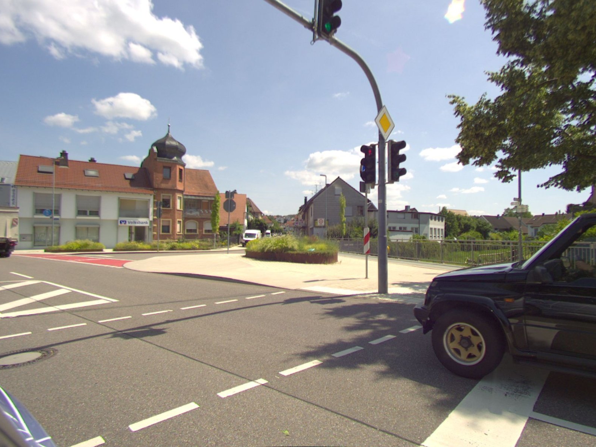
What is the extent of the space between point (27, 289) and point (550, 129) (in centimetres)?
1459

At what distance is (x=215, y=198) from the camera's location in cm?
4389

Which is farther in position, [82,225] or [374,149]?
[82,225]

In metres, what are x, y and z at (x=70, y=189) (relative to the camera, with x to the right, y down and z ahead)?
(-22.68, -3.29, 37.63)

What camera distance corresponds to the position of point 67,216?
37.8m

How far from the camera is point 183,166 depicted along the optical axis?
45.2 meters

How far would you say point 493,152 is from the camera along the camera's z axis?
402 inches

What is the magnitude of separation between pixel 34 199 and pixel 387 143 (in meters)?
39.1

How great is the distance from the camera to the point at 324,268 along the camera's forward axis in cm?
1493

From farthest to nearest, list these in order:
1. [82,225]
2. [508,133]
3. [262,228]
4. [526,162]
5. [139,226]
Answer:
[262,228] > [139,226] > [82,225] > [526,162] > [508,133]

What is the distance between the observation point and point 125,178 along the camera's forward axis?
42.5 metres

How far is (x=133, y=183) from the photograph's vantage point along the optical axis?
140 feet

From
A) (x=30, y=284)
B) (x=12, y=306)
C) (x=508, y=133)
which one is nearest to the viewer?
(x=12, y=306)

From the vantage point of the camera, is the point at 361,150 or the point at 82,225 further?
the point at 82,225

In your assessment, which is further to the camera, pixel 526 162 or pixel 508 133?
pixel 526 162

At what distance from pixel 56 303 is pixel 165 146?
37.9 meters

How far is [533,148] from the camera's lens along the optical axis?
393 inches

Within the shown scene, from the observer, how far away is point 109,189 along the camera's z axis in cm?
3977

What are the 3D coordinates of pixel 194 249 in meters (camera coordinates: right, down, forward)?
(-10.25, 2.55, 37.20)

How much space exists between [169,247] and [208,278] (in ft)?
87.1

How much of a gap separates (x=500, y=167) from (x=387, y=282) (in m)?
4.81

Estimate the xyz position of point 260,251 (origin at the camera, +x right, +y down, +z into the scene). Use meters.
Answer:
(-1.81, 1.33, 17.87)

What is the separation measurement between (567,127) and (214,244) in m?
38.6
